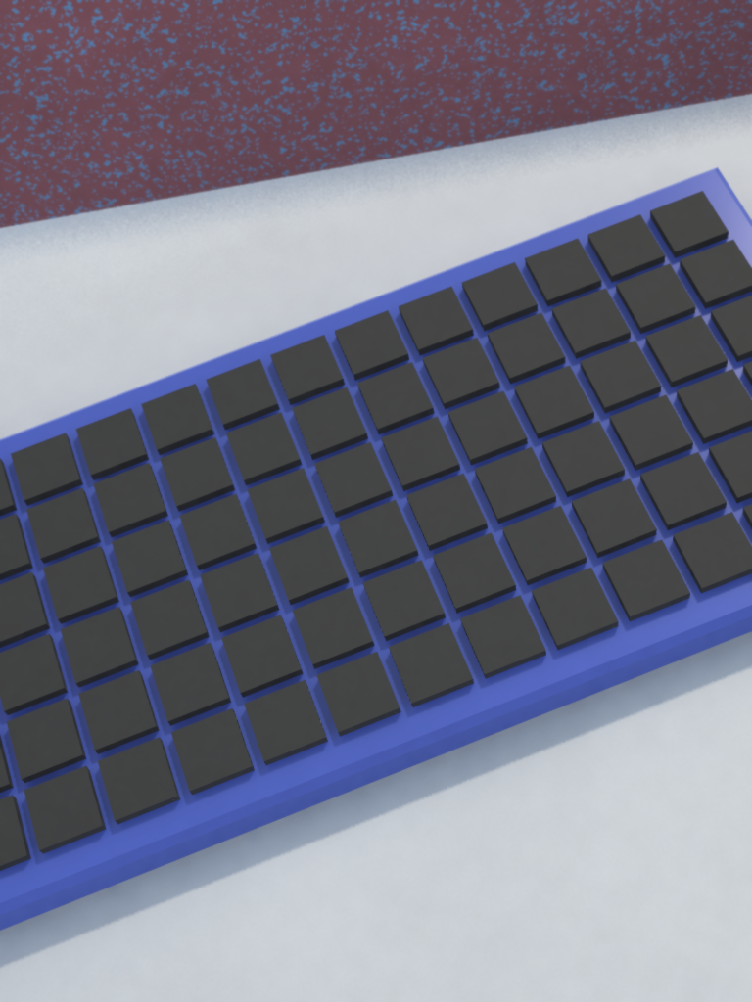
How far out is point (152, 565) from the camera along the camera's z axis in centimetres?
39.5

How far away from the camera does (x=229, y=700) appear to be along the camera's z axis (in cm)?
37.6

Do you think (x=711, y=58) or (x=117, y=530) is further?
(x=711, y=58)

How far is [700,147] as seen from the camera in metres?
0.46

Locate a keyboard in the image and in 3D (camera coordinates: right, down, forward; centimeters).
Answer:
[372, 540], at (-0.1, 1.0, 39.0)

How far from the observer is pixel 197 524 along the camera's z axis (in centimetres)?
39.9

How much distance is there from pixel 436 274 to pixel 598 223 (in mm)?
48

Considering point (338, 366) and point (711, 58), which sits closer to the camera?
point (338, 366)

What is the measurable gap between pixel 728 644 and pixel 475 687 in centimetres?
6.6

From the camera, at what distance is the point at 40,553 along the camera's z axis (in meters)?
0.40

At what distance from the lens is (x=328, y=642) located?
37.8cm

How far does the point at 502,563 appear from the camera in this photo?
0.38 metres

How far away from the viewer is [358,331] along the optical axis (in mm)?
422

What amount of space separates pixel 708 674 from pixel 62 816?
16.1 cm

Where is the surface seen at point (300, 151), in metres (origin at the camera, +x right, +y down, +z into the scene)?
(-0.032, -0.146, 0.637)

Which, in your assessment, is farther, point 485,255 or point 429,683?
point 485,255

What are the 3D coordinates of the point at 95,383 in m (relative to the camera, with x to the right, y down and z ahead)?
(-0.082, -0.034, 0.446)
